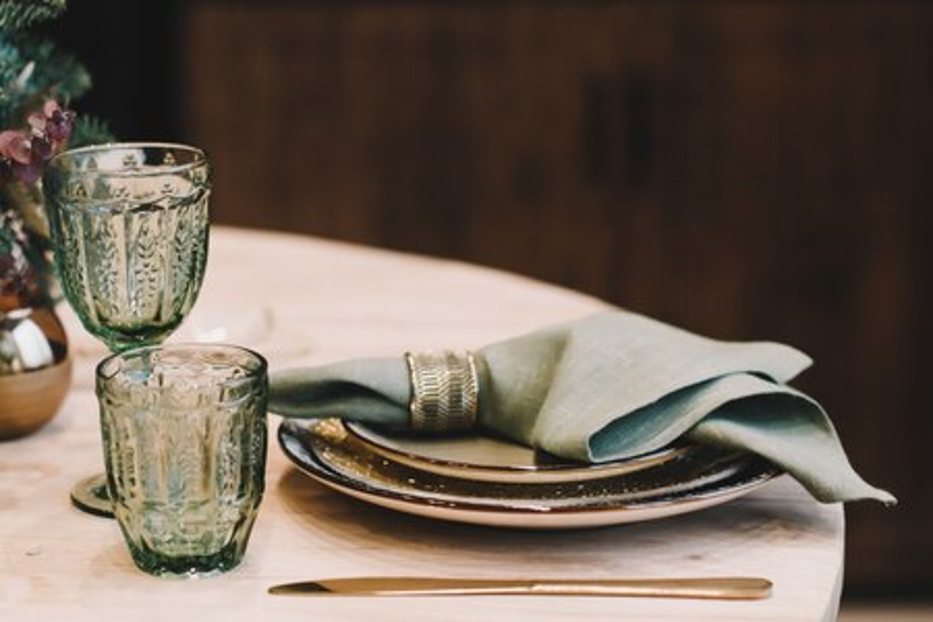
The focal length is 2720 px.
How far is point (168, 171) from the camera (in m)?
1.387
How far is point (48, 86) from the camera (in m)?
1.572
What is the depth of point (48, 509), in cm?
140.9
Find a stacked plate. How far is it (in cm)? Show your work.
Position in the image: (513, 477)
Edges: (285, 453), (778, 473)
Span in pixels = sqrt((778 - 285)^2 + (473 - 453)^2) = 493 px
Actual span: about 24.9 cm
Depth = focal length * actual span / span in pixels = 2720 * 24.9 / 493 = 137.4 cm
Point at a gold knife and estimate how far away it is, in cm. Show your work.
Position in the image: (531, 589)
Edges: (270, 589), (768, 589)
Span in pixels = 768 - 270 = 498 px
Actual span: about 23.5 cm
Depth = focal length * actual span / span in pixels = 2720 * 23.5 / 498 = 128.4 cm
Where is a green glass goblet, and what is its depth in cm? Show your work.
Position in the image: (127, 247)
Edges: (102, 513), (139, 144)
Span in pixels = sqrt((139 - 102)^2 + (513 - 144)^2) = 371 px
Actual span: about 18.9 cm
Depth = focal length * actual span / span in pixels = 2720 * 18.9 / 371 = 138.6 cm
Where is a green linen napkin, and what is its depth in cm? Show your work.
Position in the image: (612, 399)
Edges: (276, 374), (830, 423)
Span in pixels = sqrt((830 - 276)^2 + (423 - 374)^2) = 556 px
Actual span: about 29.1 cm
Depth = focal length * actual span / span in pixels = 2720 * 29.1 / 556 = 142.4 cm
